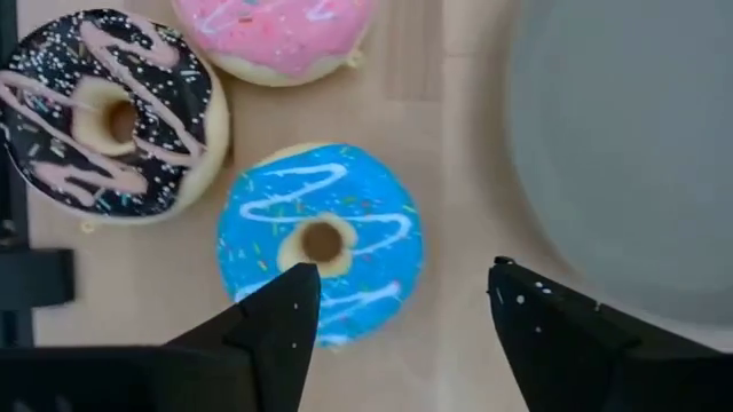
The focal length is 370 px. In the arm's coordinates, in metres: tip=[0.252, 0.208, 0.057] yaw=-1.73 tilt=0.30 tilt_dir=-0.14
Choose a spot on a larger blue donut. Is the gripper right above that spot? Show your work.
Larger blue donut: pixel (321, 240)
Where the gripper would land: (396, 252)
Offset right in the image ≈ -0.028 m
Offset up in the image ≈ 0.004 m
Image right, in the arm's axes = (cos(yaw), sin(yaw)) = (cos(-1.73), sin(-1.73)) = (-0.159, -0.987)
Image up, in the arm's axes = (-sin(yaw), cos(yaw)) = (0.987, -0.159)
Move = offset right * image right + offset up * image up = -0.028 * (-0.159, -0.987) + 0.004 * (0.987, -0.159) = (0.008, 0.027) m
New position = tip + move = (0.252, 0.208) + (0.008, 0.027) = (0.260, 0.235) m
Distance to move = sqrt(0.008^2 + 0.027^2) = 0.028 m
Lined up (within 0.02 m)? 0.028 >= 0.02, so no
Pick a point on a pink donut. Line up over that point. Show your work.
Pink donut: pixel (281, 34)
Where the gripper would land: (396, 252)
Offset right in the image ≈ -0.042 m
Offset up in the image ≈ 0.079 m
Image right, in the arm's axes = (cos(yaw), sin(yaw)) = (cos(-1.73), sin(-1.73)) = (-0.159, -0.987)
Image up, in the arm's axes = (-sin(yaw), cos(yaw)) = (0.987, -0.159)
Move = offset right * image right + offset up * image up = -0.042 * (-0.159, -0.987) + 0.079 * (0.987, -0.159) = (0.085, 0.029) m
New position = tip + move = (0.252, 0.208) + (0.085, 0.029) = (0.337, 0.237) m
Distance to move = sqrt(0.085^2 + 0.029^2) = 0.090 m
Lined up to begin with (within 0.02 m)? 0.090 >= 0.02, so no
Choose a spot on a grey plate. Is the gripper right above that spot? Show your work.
Grey plate: pixel (631, 149)
Where the gripper would land: (396, 252)
Offset right in the image ≈ 0.106 m
Offset up in the image ≈ 0.041 m
Image right, in the arm's axes = (cos(yaw), sin(yaw)) = (cos(-1.73), sin(-1.73)) = (-0.159, -0.987)
Image up, in the arm's axes = (-sin(yaw), cos(yaw)) = (0.987, -0.159)
Move = offset right * image right + offset up * image up = 0.106 * (-0.159, -0.987) + 0.041 * (0.987, -0.159) = (0.024, -0.111) m
New position = tip + move = (0.252, 0.208) + (0.024, -0.111) = (0.276, 0.097) m
Distance to move = sqrt(0.024^2 + (-0.111)^2) = 0.114 m
Lined up (within 0.02 m)? 0.114 >= 0.02, so no
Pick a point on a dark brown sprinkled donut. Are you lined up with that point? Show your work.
Dark brown sprinkled donut: pixel (109, 116)
Where the gripper would land: (396, 252)
Offset right in the image ≈ -0.114 m
Offset up in the image ≈ 0.052 m
Image right, in the arm's axes = (cos(yaw), sin(yaw)) = (cos(-1.73), sin(-1.73)) = (-0.159, -0.987)
Image up, in the arm's axes = (-sin(yaw), cos(yaw)) = (0.987, -0.159)
Move = offset right * image right + offset up * image up = -0.114 * (-0.159, -0.987) + 0.052 * (0.987, -0.159) = (0.069, 0.104) m
New position = tip + move = (0.252, 0.208) + (0.069, 0.104) = (0.321, 0.312) m
Distance to move = sqrt(0.069^2 + 0.104^2) = 0.125 m
Lined up (within 0.02 m)? 0.125 >= 0.02, so no
